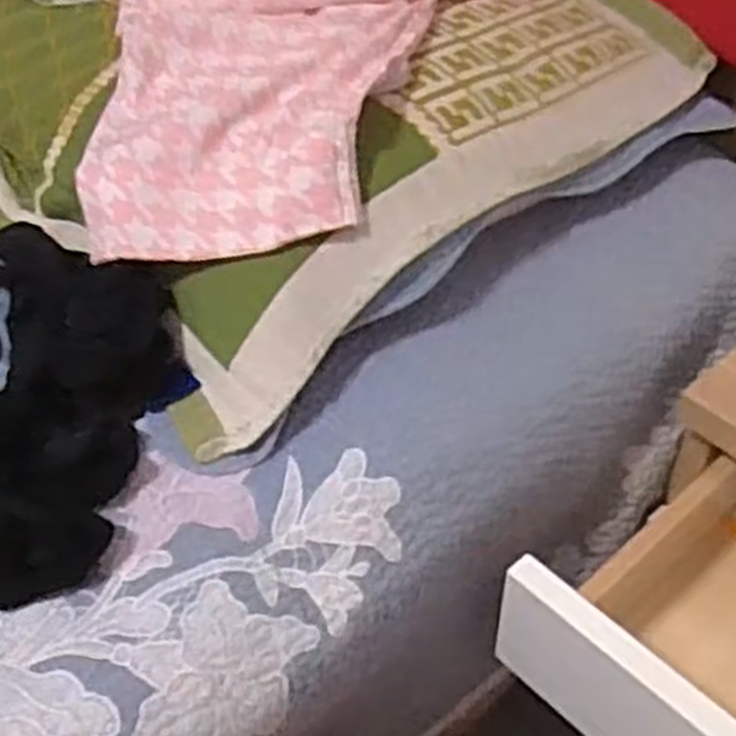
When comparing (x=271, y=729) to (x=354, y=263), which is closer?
(x=271, y=729)

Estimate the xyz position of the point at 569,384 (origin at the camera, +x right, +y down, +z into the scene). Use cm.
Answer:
(11.9, 1.0, 59.4)

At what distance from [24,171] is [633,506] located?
19.66 inches

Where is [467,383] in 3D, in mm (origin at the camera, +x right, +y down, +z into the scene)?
(59, 9, 595)

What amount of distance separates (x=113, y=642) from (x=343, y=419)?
177 millimetres

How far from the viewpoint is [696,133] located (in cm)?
69.7

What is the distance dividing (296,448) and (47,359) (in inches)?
6.00

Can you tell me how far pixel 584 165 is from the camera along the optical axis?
653 mm

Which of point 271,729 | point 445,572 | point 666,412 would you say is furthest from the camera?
point 666,412

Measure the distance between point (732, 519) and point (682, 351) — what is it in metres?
0.12

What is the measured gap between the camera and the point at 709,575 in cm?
66.9

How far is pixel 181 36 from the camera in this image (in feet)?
2.12

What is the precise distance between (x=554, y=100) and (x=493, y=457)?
23.5 centimetres

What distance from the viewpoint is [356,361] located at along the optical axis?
608mm

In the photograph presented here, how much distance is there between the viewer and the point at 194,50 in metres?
0.64

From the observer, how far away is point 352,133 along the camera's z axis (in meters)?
0.57

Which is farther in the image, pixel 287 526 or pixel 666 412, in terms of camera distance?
pixel 666 412

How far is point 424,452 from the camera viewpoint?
0.57 metres

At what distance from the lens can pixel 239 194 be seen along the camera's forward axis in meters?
0.58

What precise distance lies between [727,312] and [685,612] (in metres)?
0.20

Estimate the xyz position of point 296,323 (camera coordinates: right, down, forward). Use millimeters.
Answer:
(-41, -25, 564)

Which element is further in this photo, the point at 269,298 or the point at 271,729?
the point at 269,298

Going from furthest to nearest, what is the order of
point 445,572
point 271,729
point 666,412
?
point 666,412 > point 445,572 > point 271,729
